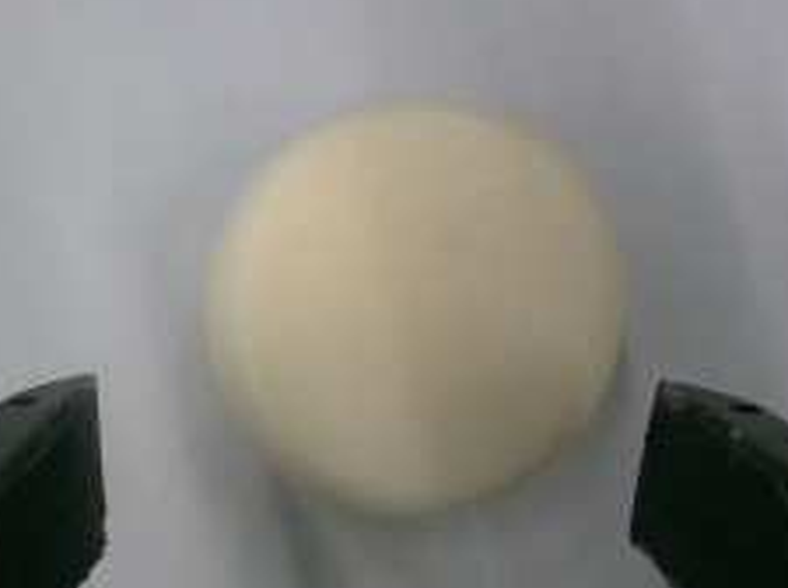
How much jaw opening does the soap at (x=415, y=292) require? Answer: That'd be about 6.3 centimetres.
